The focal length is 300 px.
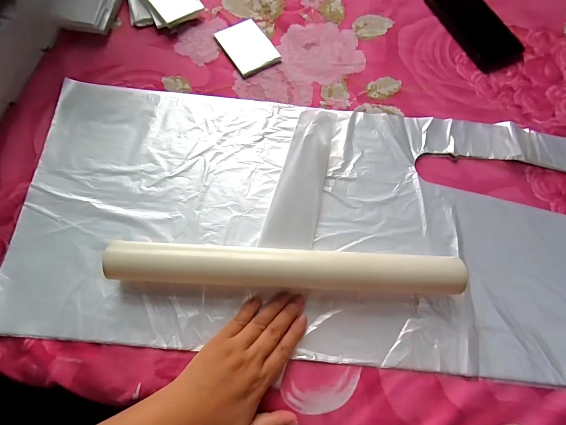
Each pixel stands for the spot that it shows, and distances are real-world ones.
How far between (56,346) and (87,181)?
6.98 inches

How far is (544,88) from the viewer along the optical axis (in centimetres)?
42.7

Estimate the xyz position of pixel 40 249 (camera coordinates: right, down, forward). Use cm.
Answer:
(-26.2, 4.0, 32.7)

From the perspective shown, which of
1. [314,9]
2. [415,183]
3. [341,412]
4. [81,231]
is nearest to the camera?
[341,412]

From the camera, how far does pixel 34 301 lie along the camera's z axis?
314 millimetres

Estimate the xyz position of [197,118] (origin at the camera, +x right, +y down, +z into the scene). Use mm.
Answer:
(-110, -120, 387)

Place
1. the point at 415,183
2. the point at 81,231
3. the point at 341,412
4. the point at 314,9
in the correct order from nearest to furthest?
the point at 341,412 → the point at 81,231 → the point at 415,183 → the point at 314,9

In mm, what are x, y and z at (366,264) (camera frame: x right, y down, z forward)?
(92, 57, 332)

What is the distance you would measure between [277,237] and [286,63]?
0.251 m

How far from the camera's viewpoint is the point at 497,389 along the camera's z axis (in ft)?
1.003

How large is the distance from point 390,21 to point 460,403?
50.1cm

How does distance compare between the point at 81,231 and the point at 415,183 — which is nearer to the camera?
the point at 81,231

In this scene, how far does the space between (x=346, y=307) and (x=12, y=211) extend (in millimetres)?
381

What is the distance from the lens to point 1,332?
302mm

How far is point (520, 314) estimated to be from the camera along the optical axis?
327mm

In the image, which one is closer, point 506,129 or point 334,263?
point 334,263

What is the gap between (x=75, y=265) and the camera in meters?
0.324

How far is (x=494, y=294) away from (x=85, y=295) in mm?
441

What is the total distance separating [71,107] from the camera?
374 millimetres

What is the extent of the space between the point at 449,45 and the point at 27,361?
2.139 feet

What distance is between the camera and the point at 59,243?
1.075ft

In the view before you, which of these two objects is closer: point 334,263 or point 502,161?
point 334,263

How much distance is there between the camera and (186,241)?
0.341 m
